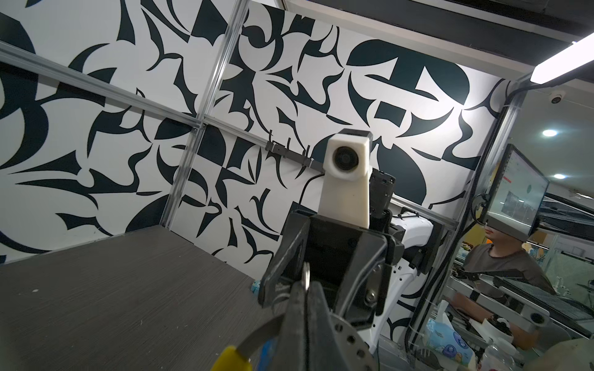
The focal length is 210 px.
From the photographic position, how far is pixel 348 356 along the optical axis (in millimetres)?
112

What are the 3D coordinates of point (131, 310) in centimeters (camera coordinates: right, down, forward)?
(-38.7, 27.8, 46.2)

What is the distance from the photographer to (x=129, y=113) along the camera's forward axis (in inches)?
23.93

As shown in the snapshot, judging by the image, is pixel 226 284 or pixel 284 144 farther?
pixel 284 144

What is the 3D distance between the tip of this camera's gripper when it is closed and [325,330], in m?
0.030

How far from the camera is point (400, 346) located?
710 mm

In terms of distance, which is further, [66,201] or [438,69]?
[438,69]

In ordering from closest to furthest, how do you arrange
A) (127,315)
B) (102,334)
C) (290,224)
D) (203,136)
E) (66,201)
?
1. (290,224)
2. (102,334)
3. (127,315)
4. (66,201)
5. (203,136)

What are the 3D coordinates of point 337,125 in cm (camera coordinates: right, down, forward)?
(12.0, -18.2, 77.2)

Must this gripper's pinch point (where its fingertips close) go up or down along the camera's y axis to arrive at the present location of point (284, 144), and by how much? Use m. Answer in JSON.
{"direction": "up", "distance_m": 0.170}

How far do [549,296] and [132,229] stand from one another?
1.264 meters

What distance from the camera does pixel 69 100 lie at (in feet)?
1.569

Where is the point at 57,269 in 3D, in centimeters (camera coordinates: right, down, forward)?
(-57.6, 20.1, 48.4)

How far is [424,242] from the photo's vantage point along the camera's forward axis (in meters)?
0.437

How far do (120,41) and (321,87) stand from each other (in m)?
0.592

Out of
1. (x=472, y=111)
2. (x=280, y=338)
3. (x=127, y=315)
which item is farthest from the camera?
(x=472, y=111)

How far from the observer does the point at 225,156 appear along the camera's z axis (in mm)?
850

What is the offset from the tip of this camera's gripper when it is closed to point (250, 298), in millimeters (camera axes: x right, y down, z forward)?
(-171, 304, 557)

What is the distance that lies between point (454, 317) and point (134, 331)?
1.390 metres

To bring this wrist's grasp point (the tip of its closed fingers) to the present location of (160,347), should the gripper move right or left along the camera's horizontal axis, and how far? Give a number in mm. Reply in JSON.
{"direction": "left", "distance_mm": 291}

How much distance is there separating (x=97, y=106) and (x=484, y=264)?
6.175 ft

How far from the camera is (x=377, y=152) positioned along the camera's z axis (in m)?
0.745

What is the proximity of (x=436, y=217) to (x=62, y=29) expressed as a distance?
1061 mm

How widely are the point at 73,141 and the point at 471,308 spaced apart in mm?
1748

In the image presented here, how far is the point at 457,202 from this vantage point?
0.697m

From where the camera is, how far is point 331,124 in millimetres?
775

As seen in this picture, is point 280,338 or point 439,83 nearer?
point 280,338
